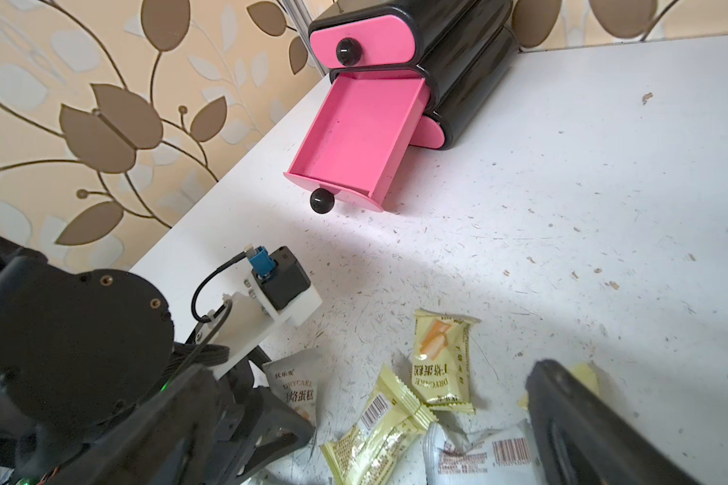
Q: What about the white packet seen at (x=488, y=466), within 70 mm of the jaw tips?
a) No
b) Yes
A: a) No
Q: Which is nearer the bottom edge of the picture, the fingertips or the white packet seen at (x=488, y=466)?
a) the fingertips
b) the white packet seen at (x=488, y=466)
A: b) the white packet seen at (x=488, y=466)
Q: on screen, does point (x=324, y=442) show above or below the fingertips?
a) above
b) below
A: b) below
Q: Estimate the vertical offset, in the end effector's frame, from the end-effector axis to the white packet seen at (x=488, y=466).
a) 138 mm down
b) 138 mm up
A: a) 138 mm down
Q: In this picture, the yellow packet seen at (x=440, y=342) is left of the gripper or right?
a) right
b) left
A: a) right
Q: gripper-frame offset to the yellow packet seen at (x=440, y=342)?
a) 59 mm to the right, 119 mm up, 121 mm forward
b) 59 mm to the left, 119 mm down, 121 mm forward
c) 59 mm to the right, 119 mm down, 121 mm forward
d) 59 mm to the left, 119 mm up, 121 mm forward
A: c) 59 mm to the right, 119 mm down, 121 mm forward
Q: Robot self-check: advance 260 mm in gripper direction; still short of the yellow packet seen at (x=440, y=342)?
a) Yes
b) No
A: b) No
